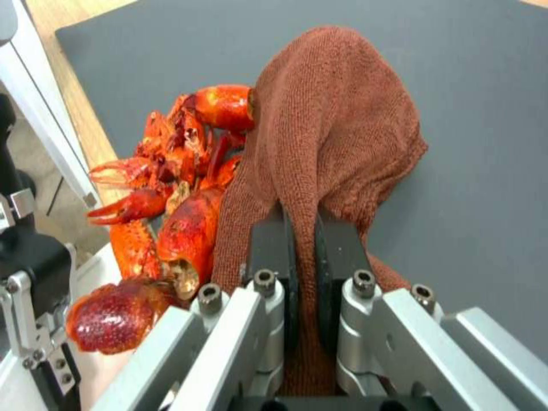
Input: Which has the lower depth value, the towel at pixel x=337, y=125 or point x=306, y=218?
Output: point x=306, y=218
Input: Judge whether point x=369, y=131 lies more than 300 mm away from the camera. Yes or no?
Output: no
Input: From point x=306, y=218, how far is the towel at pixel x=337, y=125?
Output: around 49 mm
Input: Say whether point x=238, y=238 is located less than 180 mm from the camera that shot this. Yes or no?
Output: yes
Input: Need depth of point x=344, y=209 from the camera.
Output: around 137 mm
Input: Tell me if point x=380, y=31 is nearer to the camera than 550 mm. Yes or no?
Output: yes
